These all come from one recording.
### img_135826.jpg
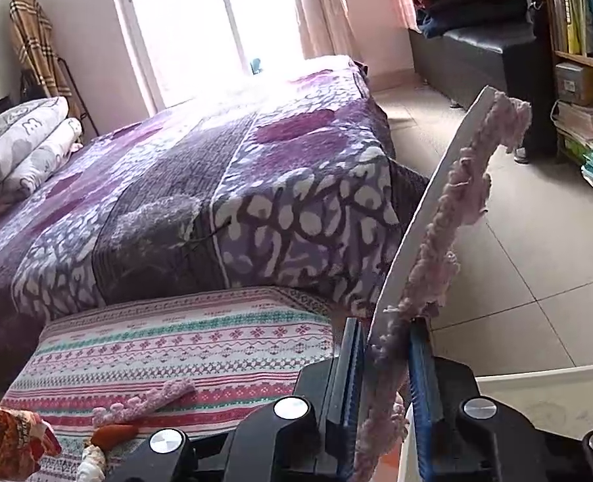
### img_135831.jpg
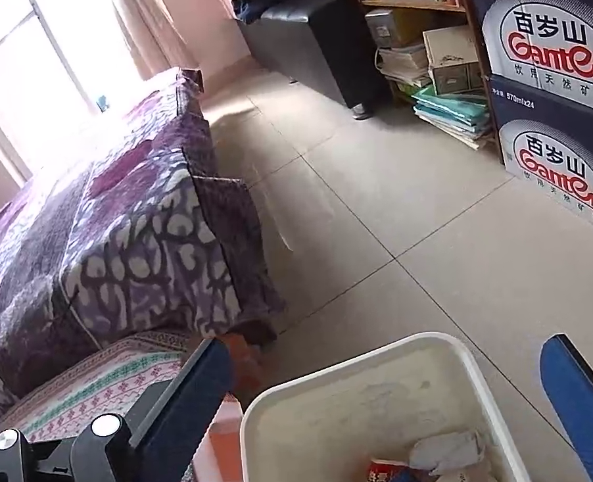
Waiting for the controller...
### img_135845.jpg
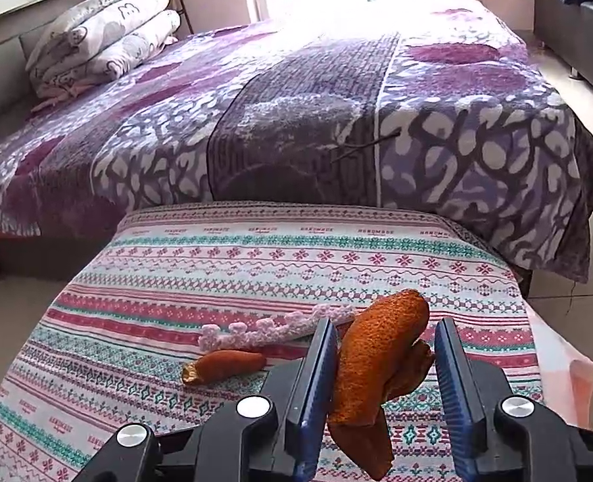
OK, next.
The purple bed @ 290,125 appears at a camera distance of 56.4 centimeters.
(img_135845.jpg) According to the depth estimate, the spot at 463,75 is 57.3 centimeters from the camera.
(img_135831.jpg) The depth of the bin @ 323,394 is 37.2 centimeters.
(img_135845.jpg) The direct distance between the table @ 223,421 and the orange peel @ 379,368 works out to 4.6 centimeters.
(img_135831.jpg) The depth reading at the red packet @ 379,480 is 44.1 centimeters.
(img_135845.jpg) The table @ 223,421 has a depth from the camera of 7.5 centimeters.
